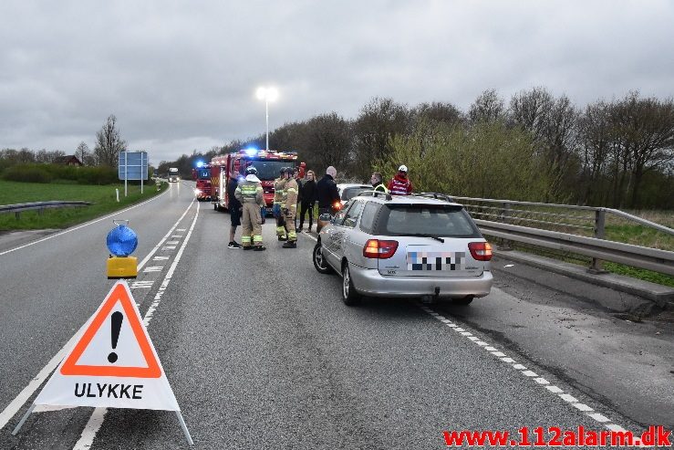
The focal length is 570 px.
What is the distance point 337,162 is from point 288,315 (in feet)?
196

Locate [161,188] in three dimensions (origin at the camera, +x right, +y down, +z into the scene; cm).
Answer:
(-2431, -506, 7850)

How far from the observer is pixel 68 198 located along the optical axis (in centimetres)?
4731

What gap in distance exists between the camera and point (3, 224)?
68.2ft

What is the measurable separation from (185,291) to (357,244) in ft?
9.21

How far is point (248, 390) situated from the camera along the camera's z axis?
4.49m

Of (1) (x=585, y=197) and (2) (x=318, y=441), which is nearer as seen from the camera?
(2) (x=318, y=441)

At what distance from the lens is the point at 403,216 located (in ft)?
23.6

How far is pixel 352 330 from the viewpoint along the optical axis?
20.8 feet

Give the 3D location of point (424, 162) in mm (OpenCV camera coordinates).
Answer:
(2876, -2067, 18578)

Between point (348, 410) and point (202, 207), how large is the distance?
103ft

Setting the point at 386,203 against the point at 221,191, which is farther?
the point at 221,191

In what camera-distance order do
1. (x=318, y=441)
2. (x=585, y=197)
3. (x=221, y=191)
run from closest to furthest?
(x=318, y=441), (x=221, y=191), (x=585, y=197)

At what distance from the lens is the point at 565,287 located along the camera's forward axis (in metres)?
8.88

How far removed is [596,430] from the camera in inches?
151

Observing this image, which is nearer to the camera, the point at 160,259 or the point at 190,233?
the point at 160,259

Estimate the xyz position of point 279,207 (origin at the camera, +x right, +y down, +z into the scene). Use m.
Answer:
(-1.46, -0.44, 14.34)

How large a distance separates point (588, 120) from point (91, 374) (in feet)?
175

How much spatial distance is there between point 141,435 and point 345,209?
5.99m

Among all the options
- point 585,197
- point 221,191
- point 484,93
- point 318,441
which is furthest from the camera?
point 484,93

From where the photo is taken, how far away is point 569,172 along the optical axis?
43500 mm

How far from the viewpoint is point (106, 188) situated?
73062 mm

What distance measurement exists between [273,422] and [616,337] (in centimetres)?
417
